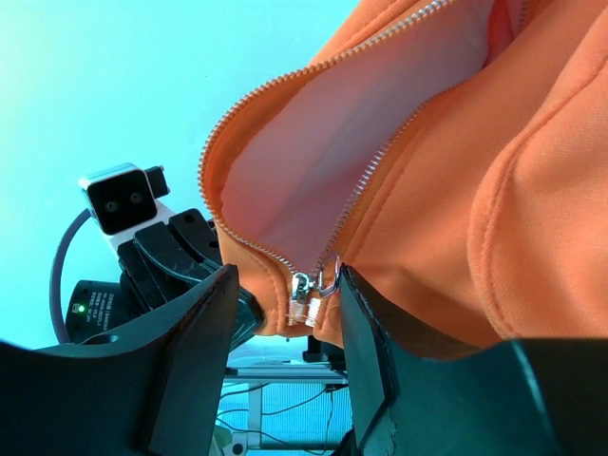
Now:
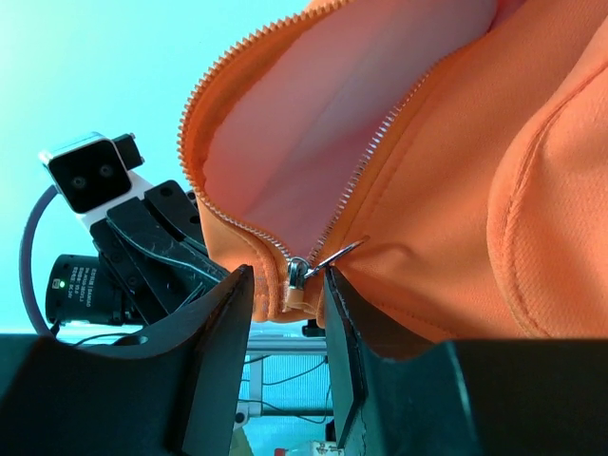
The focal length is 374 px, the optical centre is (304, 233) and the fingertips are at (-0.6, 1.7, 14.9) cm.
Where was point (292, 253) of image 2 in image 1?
[298, 270]
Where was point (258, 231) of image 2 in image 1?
[267, 249]
